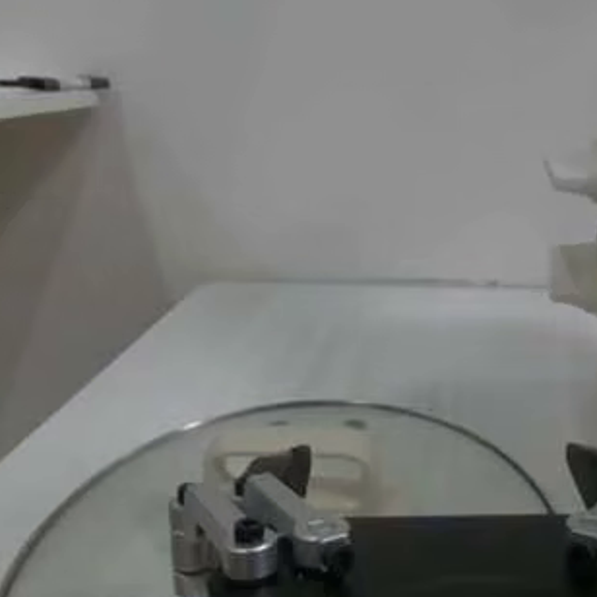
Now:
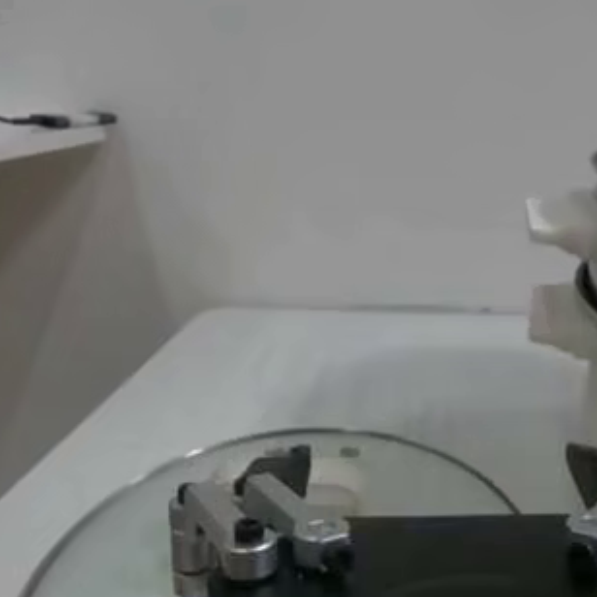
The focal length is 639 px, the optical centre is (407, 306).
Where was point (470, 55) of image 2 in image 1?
[478, 12]
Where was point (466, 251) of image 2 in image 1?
[473, 219]
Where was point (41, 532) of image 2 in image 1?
[30, 506]
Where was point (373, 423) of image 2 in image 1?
[379, 395]
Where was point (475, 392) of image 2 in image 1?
[485, 363]
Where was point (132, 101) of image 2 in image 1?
[125, 64]
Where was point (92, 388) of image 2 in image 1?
[89, 365]
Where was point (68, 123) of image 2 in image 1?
[58, 86]
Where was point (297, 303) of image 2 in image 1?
[299, 275]
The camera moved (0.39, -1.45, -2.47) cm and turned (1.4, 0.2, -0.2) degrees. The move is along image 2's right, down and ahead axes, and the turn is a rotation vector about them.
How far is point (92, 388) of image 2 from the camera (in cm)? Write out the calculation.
Same point in image 1: (89, 365)
Lens distortion: small
With the camera's turn undone = (89, 365) rotated by (-1.4, -0.2, 0.2) degrees = (85, 380)
Shift in y = 380 - 388 = -8 px, too small to triangulate
Estimated depth ≈ 81.7 cm
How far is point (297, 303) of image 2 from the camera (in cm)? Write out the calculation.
Same point in image 1: (299, 275)
Lens distortion: small
With the camera's turn undone = (299, 275) rotated by (-1.4, -0.2, 0.2) degrees = (297, 290)
Shift in y = 290 - 303 = -13 px
Pixels from centre = 290 - 306 = -16 px
Depth = (focal length * move down - pixels from centre * move ahead) / shift = (639 * (-1.45) - (-16) * (-2.47)) / (-13) = (-926.55 - 39.52) / (-13) = -966.07 / (-13) = 74.3 cm
